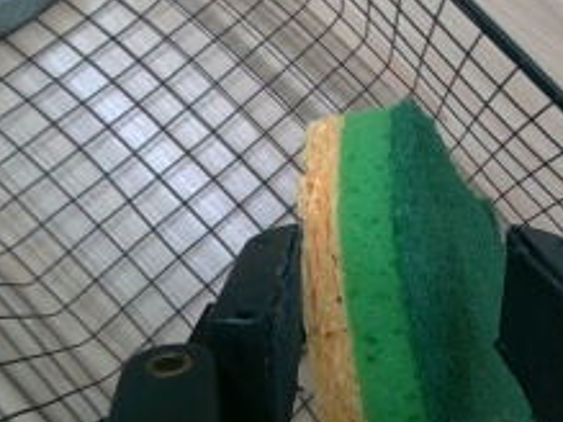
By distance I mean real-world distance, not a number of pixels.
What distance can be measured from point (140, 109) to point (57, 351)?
0.09 m

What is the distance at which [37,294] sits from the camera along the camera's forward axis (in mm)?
195

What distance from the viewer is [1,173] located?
0.21 meters

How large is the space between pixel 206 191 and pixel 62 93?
0.211 ft

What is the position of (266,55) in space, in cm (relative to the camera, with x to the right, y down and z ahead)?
(-0.5, -5.9, 21.9)

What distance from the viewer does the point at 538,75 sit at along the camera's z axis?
5.20 inches

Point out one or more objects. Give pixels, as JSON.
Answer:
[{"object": "green-and-yellow sponge", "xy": [404, 299]}]

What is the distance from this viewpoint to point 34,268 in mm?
199

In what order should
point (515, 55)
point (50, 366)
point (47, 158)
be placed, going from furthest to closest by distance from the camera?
point (47, 158), point (50, 366), point (515, 55)

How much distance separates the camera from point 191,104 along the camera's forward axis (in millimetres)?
215

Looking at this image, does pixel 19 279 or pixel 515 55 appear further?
pixel 19 279

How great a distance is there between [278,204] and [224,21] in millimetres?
76

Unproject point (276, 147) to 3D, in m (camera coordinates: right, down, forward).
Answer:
(-0.001, -0.023, 0.210)

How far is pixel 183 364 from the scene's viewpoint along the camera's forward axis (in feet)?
0.23

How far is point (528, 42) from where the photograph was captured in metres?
0.22

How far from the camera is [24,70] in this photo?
21.9 cm

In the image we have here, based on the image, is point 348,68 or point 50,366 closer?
point 50,366
